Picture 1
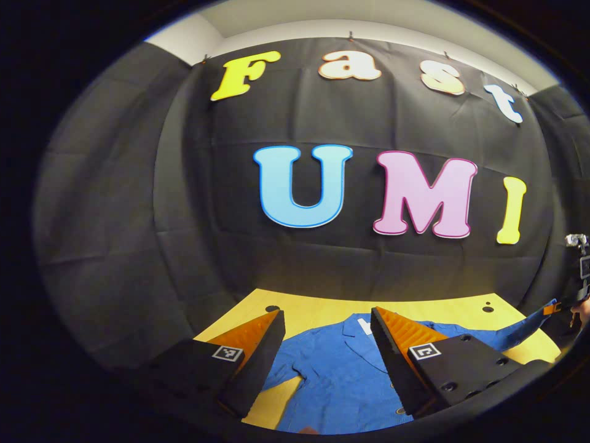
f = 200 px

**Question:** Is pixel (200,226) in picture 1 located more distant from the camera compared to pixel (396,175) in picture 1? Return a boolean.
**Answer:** True

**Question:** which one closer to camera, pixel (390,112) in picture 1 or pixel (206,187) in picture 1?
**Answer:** pixel (390,112) in picture 1

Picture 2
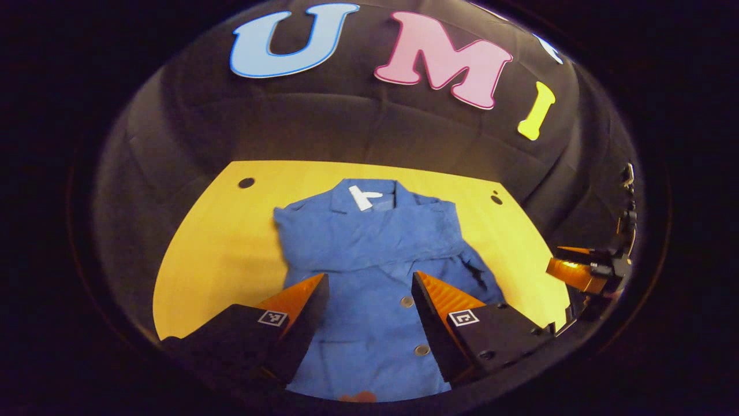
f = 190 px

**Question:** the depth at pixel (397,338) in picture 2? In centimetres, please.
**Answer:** 20.9

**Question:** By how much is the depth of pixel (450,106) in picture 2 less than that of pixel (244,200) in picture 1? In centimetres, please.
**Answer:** 30.2

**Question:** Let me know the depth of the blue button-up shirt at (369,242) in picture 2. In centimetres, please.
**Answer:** 34.3

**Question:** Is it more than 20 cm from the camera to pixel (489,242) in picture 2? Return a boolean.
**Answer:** True

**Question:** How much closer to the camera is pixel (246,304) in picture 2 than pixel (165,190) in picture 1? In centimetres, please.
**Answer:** 46.8

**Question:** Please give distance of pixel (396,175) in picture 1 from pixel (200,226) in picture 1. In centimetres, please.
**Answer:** 78.7

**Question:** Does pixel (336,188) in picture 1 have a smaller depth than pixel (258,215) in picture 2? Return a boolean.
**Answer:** False

